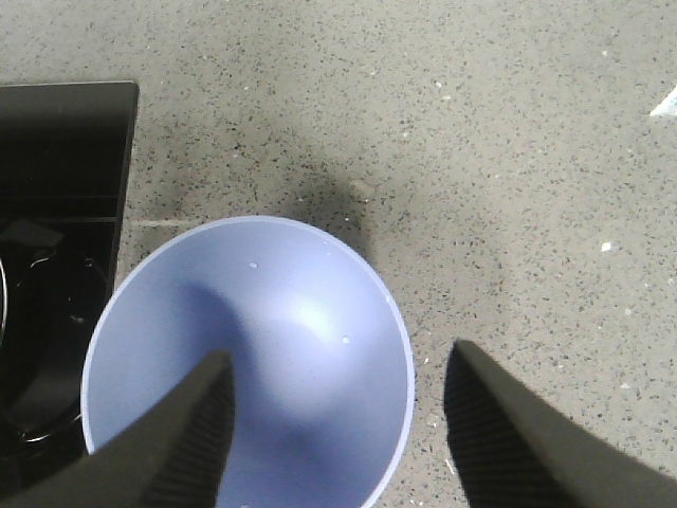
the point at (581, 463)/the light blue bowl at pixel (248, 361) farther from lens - the light blue bowl at pixel (248, 361)
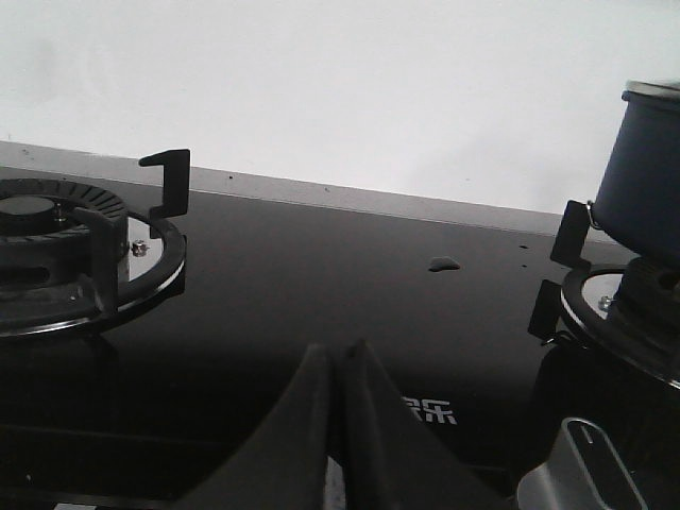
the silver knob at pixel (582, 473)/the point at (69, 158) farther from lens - the point at (69, 158)
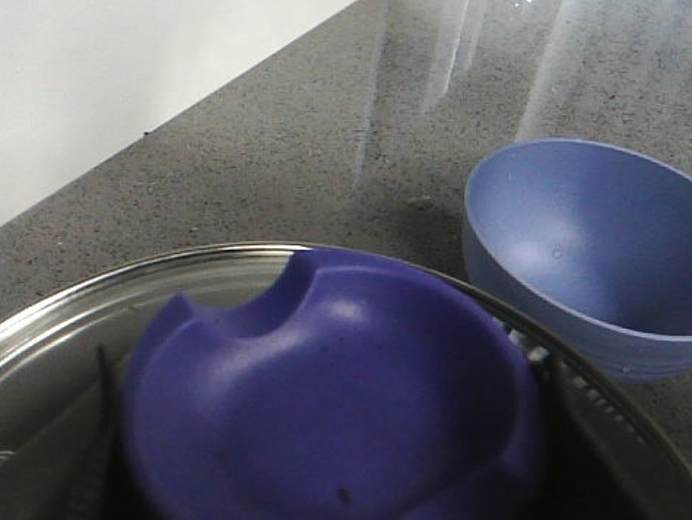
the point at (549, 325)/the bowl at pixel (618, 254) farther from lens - the bowl at pixel (618, 254)
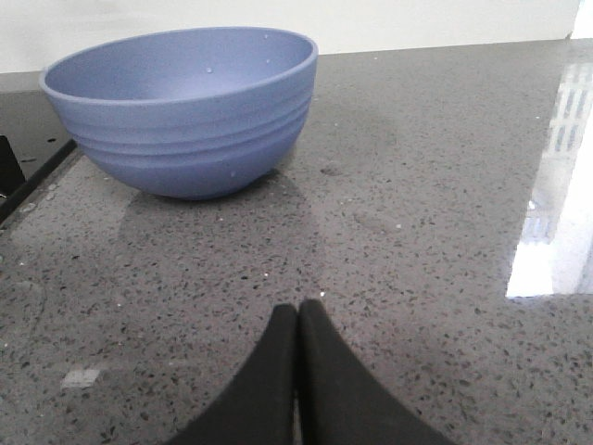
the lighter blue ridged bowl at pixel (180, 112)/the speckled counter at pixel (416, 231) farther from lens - the speckled counter
